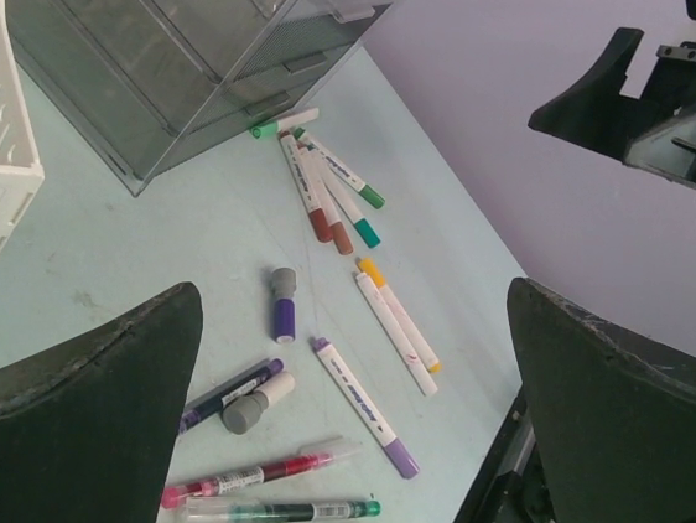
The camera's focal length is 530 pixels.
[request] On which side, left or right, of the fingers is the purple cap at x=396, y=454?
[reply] Right.
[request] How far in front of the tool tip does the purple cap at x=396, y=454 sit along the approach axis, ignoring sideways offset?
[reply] 39 mm.
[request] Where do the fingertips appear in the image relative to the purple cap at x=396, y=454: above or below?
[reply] Above.
